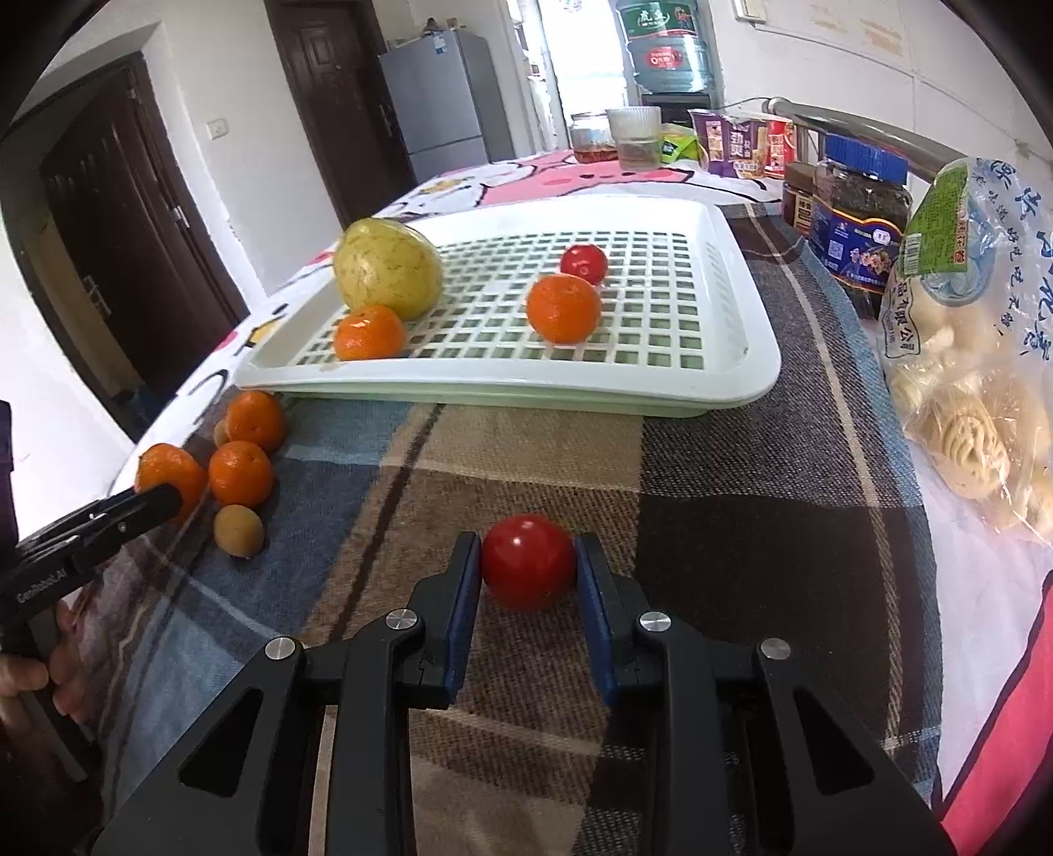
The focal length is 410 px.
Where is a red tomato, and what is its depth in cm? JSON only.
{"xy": [528, 557], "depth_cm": 10.9}
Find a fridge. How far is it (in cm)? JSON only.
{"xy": [469, 126], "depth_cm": 179.6}
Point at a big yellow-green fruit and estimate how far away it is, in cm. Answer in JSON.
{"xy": [385, 263], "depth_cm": 20.9}
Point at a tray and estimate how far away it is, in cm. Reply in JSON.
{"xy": [682, 340], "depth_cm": 18.9}
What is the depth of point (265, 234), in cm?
131.9
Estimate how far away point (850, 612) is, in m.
0.10
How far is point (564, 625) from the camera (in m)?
0.12
